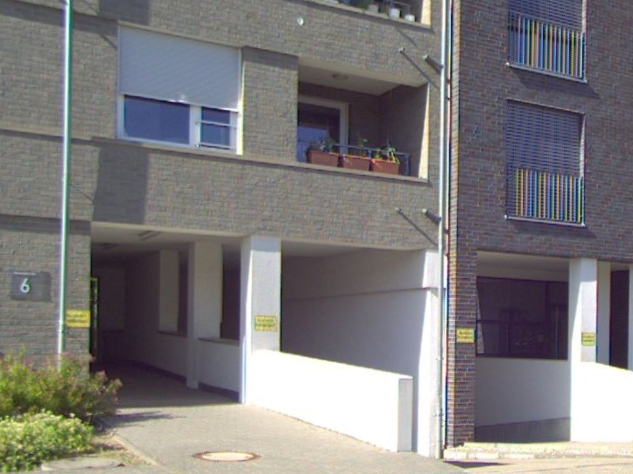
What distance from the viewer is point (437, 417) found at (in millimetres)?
16354

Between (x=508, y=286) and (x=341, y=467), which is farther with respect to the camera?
(x=508, y=286)

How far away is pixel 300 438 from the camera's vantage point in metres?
10.8

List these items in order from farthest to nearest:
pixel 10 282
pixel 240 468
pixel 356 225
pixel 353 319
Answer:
1. pixel 353 319
2. pixel 356 225
3. pixel 10 282
4. pixel 240 468

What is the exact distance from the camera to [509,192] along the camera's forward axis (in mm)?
17169

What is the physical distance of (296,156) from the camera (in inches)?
616

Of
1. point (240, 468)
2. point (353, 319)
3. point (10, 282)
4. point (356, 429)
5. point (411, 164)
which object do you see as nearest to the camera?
point (240, 468)

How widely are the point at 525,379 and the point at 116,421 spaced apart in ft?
33.4

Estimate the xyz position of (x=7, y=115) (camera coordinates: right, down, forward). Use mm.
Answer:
(-4509, -1680, 13777)

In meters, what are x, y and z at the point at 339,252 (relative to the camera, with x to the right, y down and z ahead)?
(0.57, 0.35, 19.78)

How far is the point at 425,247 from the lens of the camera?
1658 centimetres

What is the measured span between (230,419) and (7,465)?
12.4 ft

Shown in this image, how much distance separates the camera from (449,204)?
16431 millimetres

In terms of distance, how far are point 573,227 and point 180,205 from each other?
8.16 m

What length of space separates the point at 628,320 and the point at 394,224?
6243 millimetres

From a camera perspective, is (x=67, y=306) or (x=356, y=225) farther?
(x=356, y=225)

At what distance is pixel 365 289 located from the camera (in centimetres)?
1880

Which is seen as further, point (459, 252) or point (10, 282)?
point (459, 252)

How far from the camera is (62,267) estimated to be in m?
13.9

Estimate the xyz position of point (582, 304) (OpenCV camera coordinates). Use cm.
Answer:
(567, 135, 1779)

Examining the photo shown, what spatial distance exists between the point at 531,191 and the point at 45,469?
38.4 ft

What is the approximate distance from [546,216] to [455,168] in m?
2.42

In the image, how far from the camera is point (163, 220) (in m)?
14.5
